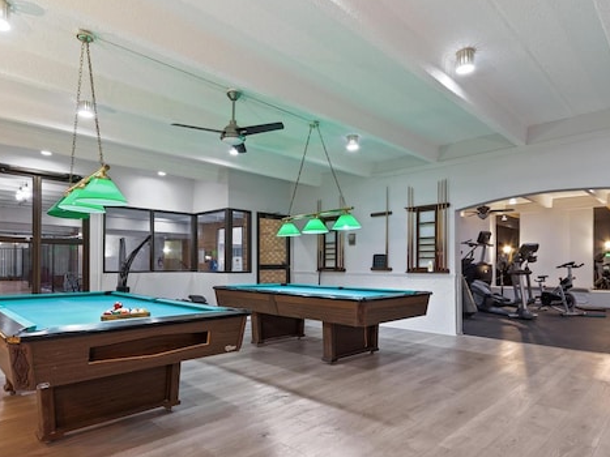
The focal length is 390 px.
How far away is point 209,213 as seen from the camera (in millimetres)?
8613

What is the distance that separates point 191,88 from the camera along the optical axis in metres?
4.42

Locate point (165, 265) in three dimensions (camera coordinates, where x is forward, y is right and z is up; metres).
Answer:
(8.54, -3.14, -0.84)

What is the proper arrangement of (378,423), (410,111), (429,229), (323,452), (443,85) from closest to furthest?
(323,452) < (378,423) < (443,85) < (410,111) < (429,229)

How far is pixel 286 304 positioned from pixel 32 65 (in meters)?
3.82

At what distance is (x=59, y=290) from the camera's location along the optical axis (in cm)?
688

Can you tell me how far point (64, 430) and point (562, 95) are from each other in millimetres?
6310

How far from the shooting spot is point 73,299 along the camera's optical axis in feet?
14.3

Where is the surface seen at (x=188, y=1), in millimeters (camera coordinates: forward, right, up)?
(2810, -834, 1607)

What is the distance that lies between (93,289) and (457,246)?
21.8ft

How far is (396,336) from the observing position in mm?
6784

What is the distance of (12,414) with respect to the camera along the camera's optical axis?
3042 millimetres

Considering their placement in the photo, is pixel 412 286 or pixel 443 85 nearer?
pixel 443 85

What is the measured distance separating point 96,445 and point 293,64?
12.3ft

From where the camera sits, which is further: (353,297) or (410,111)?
(410,111)

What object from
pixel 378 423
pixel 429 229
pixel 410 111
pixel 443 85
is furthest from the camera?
pixel 429 229

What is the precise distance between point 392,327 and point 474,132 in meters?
3.75

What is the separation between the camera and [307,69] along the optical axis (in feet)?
13.7

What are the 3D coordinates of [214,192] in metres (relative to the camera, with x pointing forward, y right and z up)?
(8.45, -1.98, 0.77)

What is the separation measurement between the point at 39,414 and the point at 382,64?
13.9ft

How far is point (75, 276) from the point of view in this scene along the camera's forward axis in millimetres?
6916

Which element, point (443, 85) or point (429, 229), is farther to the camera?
point (429, 229)

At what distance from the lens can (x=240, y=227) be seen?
8678 millimetres
